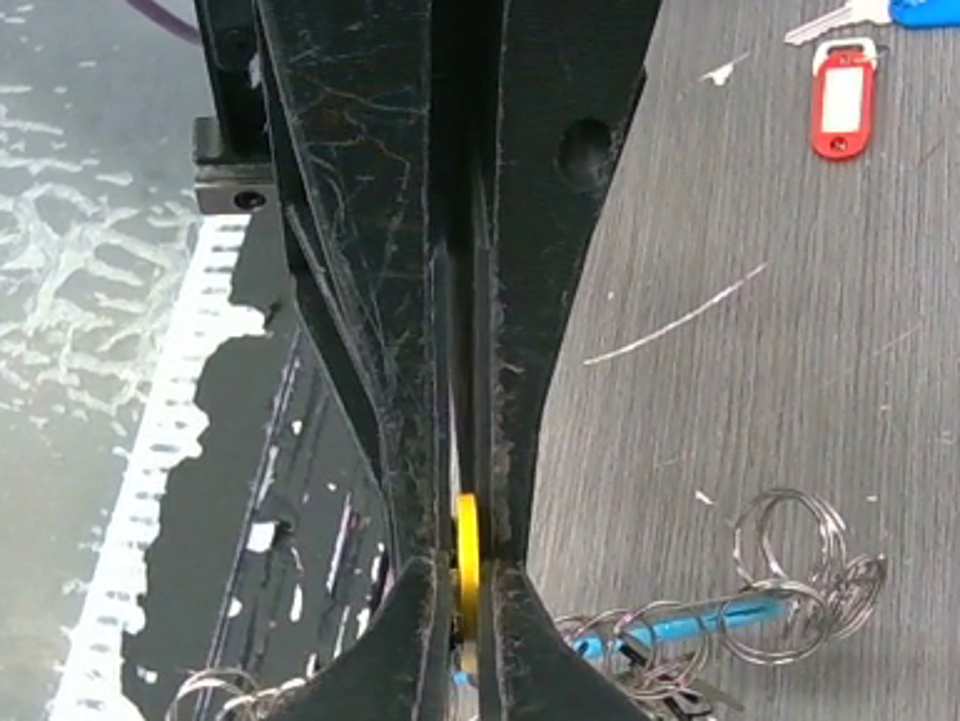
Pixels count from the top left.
**Question:** Is the gripper situated to the left of the red-tagged key located at x=846, y=63?
**Answer:** yes

**Question:** Determine whether the blue-tagged key located at x=928, y=1 lies to the right or left of the gripper in image coordinates.
**Answer:** right

**Question:** In the direction the gripper is pointing, would moving 7.5 inches take the fingertips beyond the red-tagged key located at x=846, y=63?
**Answer:** no

